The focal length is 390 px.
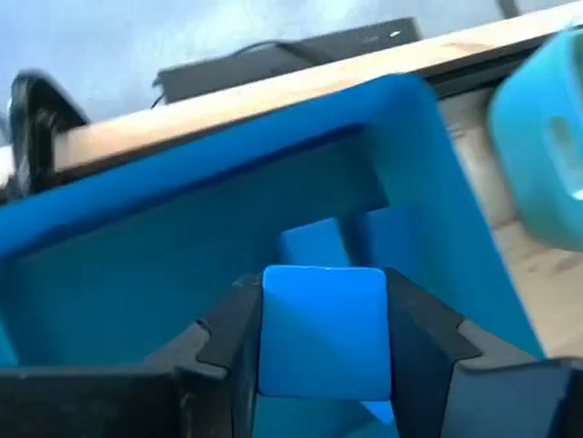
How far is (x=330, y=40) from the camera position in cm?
65.7

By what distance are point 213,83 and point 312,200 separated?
1.421ft

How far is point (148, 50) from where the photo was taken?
1083 millimetres

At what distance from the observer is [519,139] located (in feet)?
0.806

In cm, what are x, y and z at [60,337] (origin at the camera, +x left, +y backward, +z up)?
(12.6, -20.9, -6.4)

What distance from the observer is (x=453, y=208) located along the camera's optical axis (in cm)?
20.9

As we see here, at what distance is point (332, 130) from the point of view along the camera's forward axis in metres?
0.240

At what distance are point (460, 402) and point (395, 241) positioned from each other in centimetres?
17.3

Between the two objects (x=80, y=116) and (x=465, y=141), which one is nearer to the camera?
(x=80, y=116)

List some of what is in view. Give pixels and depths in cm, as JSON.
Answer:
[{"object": "blue block", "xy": [324, 331], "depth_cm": 8.9}]

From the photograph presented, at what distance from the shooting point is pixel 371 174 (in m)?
0.255

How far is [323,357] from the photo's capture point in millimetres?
88

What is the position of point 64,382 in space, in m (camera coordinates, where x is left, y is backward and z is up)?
(0.020, -0.034, -0.014)

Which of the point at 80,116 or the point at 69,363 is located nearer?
the point at 69,363

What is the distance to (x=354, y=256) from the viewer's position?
0.246m

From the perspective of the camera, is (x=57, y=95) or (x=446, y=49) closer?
(x=57, y=95)

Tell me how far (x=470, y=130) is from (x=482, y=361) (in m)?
0.249

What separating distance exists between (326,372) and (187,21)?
1229mm
